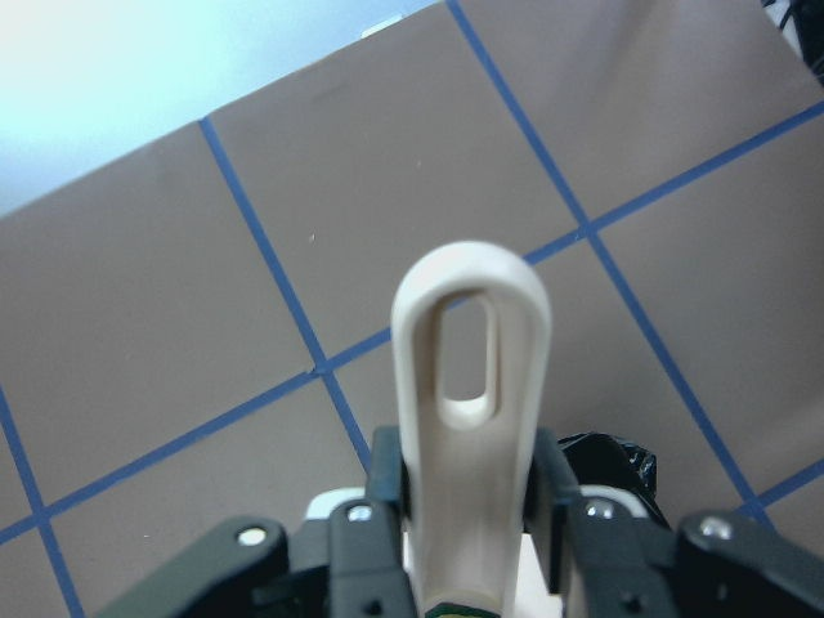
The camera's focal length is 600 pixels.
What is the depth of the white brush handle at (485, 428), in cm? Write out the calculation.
Real span ≈ 3.1 cm
Endpoints: (401, 428), (534, 428)
Span in pixels = 534 − 401 = 133 px
Depth = focal length × real span ÷ span in pixels = 600 × 3.1 ÷ 133 = 14.0 cm
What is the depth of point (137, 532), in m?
0.449
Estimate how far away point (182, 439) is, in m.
0.462
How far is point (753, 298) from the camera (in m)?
0.471
